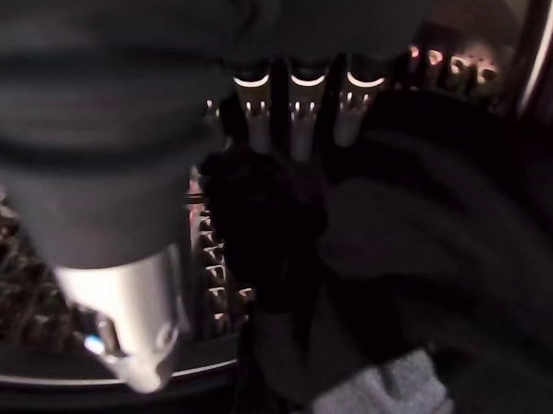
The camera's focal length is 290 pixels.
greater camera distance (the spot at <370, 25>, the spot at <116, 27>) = spot at <370, 25>
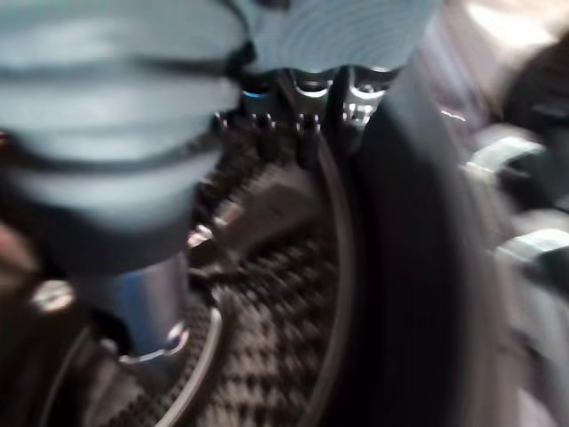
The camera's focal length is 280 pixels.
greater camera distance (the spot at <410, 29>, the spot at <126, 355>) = spot at <126, 355>
